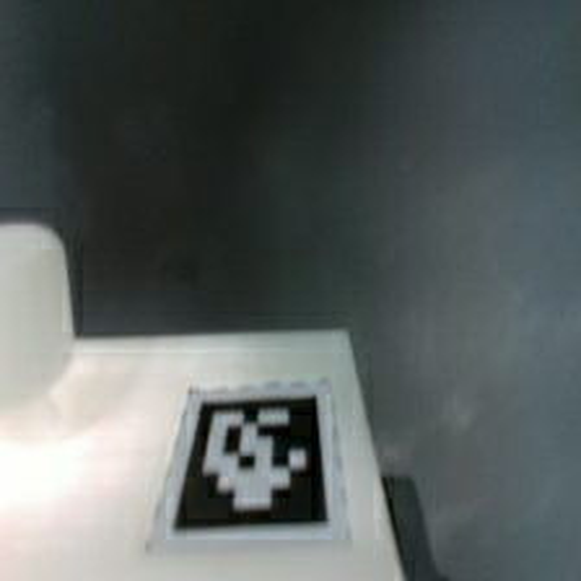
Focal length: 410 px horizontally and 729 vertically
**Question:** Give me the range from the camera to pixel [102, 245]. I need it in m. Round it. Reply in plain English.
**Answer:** In camera coordinates, pixel [102, 245] has a depth of 0.14 m.

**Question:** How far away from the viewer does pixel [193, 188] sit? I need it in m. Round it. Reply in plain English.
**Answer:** The estimated depth of pixel [193, 188] from the camera is 0.14 m.

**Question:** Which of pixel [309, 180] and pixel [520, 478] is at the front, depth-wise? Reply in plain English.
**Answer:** Of pixel [309, 180] and pixel [520, 478], the camera is closer to pixel [309, 180].

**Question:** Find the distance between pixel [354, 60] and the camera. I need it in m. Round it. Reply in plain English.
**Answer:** The camera sees pixel [354, 60] at a depth of 0.13 m.

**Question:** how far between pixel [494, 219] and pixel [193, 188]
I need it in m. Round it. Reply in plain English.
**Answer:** The distance separating pixel [494, 219] and pixel [193, 188] is roughly 0.10 m.

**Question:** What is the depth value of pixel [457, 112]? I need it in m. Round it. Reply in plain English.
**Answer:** The range from the camera to pixel [457, 112] is 0.13 m.

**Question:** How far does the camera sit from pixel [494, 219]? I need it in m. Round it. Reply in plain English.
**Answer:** The range from the camera to pixel [494, 219] is 0.14 m.

